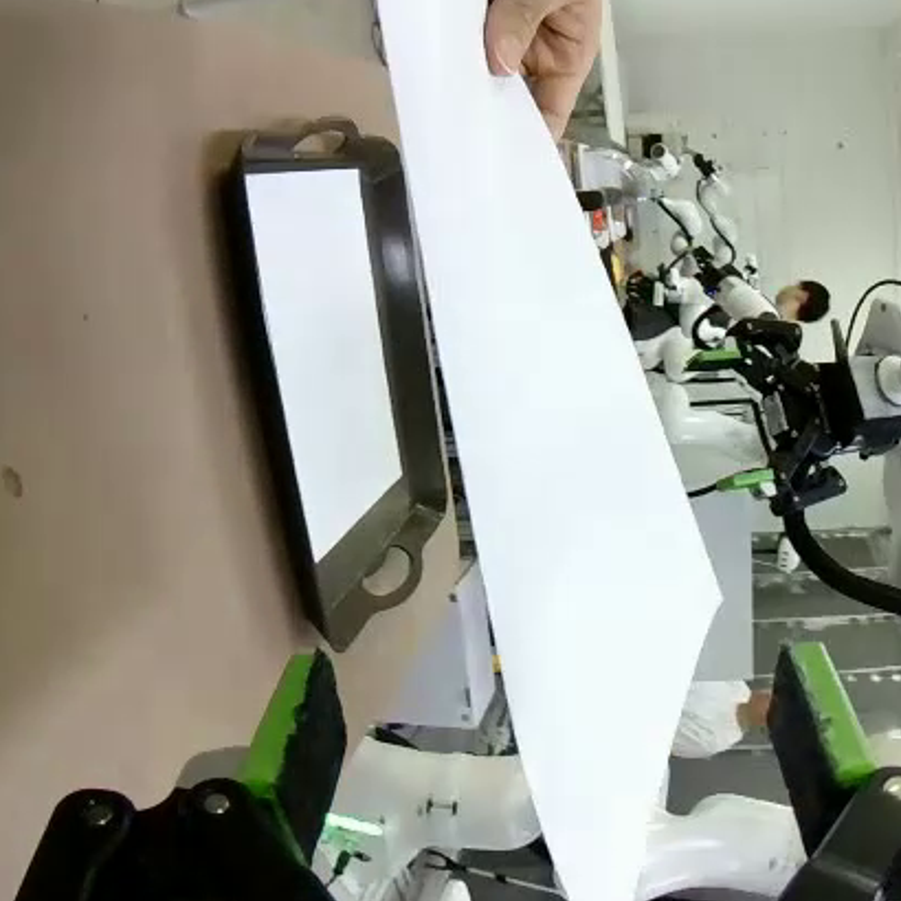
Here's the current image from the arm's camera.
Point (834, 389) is 40 cm above the table.
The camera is 32 cm above the table.
